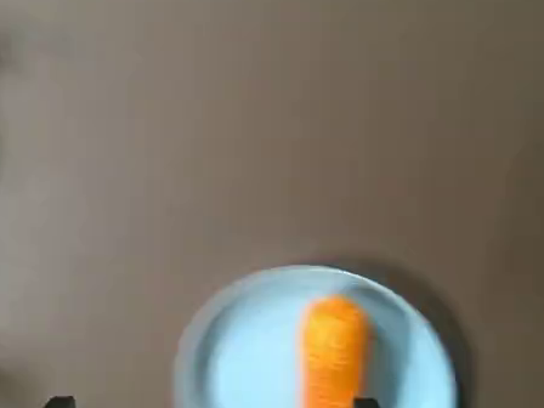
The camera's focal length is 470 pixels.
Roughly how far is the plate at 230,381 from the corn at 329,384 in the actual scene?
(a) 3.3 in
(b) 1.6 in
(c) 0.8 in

a

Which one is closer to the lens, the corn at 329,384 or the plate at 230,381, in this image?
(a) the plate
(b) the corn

b

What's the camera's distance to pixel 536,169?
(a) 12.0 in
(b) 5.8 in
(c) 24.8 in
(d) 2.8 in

a

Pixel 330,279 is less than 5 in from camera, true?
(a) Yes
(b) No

b

